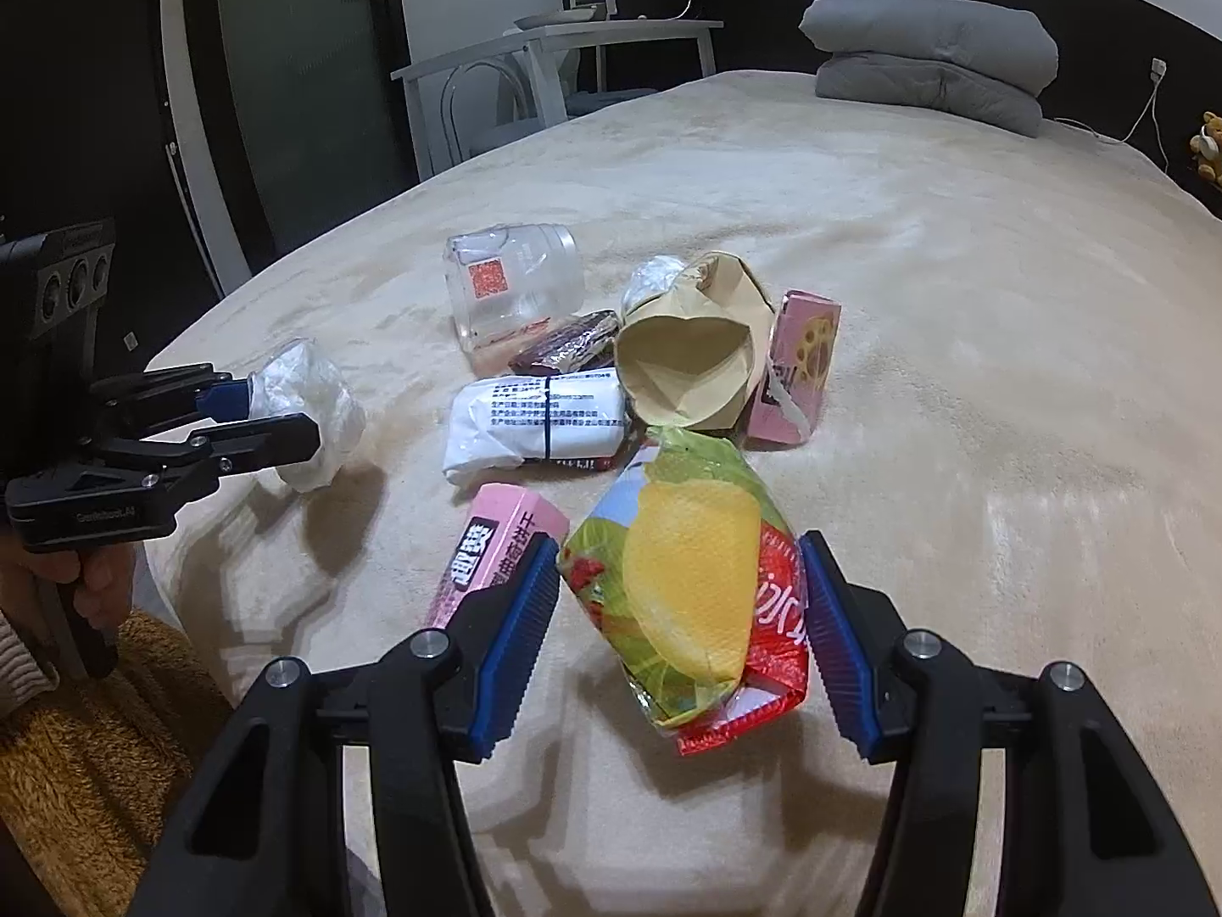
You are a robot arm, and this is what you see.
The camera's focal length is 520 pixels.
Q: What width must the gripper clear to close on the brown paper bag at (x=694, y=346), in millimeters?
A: 51 mm
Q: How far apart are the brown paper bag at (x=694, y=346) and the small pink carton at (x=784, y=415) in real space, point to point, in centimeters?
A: 5 cm
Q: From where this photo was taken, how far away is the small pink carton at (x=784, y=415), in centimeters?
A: 21 cm
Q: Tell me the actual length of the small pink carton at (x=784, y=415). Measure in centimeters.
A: 6 cm
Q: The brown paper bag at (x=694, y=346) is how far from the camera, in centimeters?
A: 19 cm
